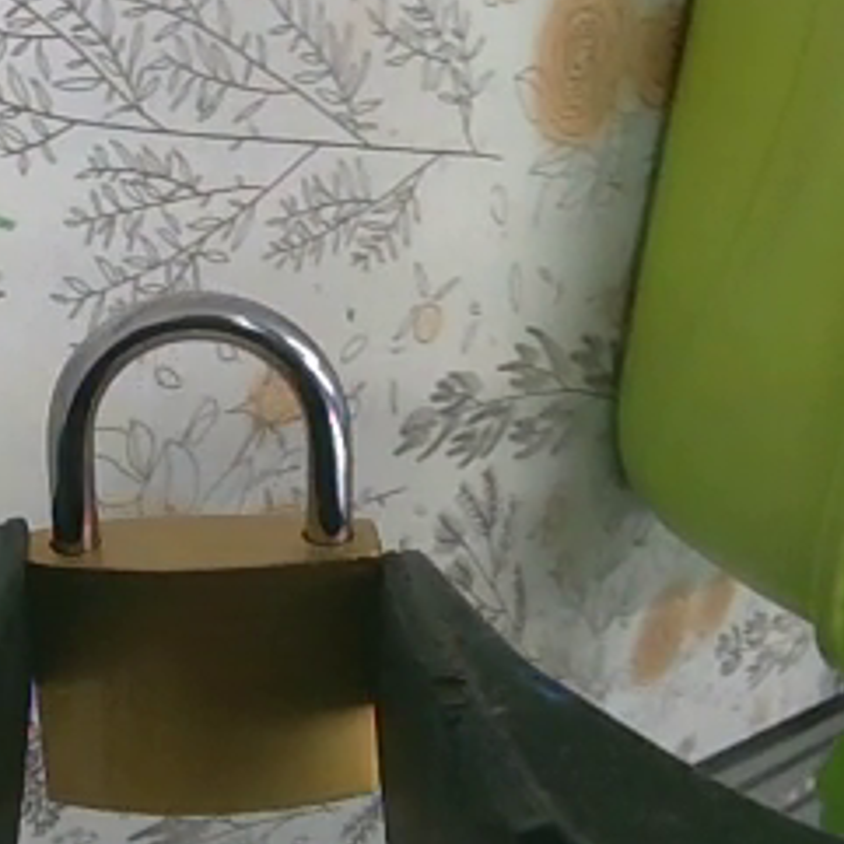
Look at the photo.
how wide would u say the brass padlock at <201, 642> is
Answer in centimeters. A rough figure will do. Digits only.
4
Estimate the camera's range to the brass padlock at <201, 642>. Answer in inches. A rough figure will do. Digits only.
6
